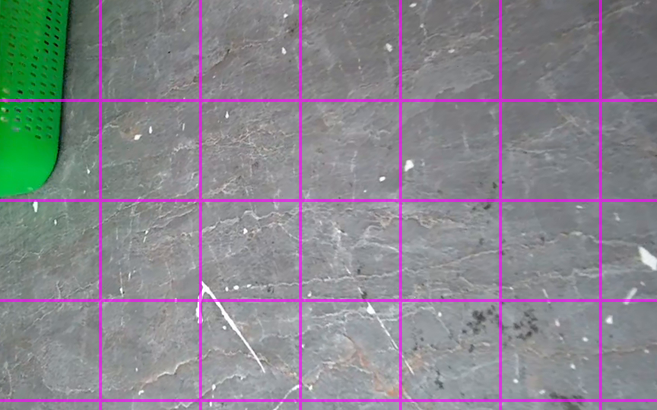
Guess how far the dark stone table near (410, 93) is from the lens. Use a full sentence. From the lens, the dark stone table near (410, 93) is about 11.9 inches away.
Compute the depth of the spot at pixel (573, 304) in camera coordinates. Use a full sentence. The spot at pixel (573, 304) has a depth from the camera of 10.3 inches.
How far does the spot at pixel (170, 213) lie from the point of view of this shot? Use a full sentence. In camera coordinates, the spot at pixel (170, 213) has a depth of 14.2 inches.
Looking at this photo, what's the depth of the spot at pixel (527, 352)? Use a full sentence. The spot at pixel (527, 352) lies at roughly 10.4 inches from the camera.
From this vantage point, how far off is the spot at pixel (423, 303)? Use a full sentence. The camera is separated from the spot at pixel (423, 303) by 11.2 inches.
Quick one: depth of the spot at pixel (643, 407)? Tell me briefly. The spot at pixel (643, 407) sits 9.7 inches from the camera.
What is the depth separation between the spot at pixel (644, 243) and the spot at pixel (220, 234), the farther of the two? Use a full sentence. Along the optical axis, the spot at pixel (220, 234) is offset behind the spot at pixel (644, 243) by 3.4 inches.
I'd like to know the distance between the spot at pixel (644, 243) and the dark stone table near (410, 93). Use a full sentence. Taking depth into account, the spot at pixel (644, 243) and the dark stone table near (410, 93) are 5.0 inches apart.
